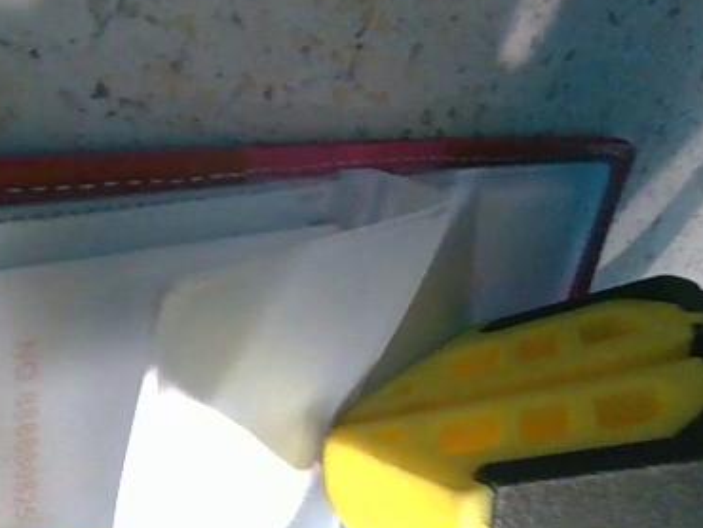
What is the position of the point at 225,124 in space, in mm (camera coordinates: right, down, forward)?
(-17, -18, 98)

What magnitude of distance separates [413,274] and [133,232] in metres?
0.054

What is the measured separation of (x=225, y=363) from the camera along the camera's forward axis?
4.19 inches

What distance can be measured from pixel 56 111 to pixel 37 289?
2.1 cm

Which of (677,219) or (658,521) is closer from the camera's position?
(658,521)

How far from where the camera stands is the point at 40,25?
0.077 m

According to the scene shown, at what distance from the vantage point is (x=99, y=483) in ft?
0.334

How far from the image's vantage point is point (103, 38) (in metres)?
0.082

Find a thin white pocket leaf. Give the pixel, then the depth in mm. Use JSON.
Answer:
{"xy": [314, 323], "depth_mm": 117}

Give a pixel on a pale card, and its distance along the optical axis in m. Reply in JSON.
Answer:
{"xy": [29, 437], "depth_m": 0.090}

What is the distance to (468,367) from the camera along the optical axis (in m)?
0.136

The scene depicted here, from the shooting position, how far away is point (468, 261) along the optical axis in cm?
14.1

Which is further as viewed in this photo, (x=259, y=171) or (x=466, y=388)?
(x=466, y=388)

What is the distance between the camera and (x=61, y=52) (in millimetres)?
79

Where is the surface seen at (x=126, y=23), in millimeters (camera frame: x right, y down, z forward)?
(-26, -27, 83)

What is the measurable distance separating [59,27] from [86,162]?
0.050 feet

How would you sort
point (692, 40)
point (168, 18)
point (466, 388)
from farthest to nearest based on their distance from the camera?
point (692, 40) → point (466, 388) → point (168, 18)

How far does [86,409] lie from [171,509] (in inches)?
1.06

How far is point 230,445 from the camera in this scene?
115 millimetres
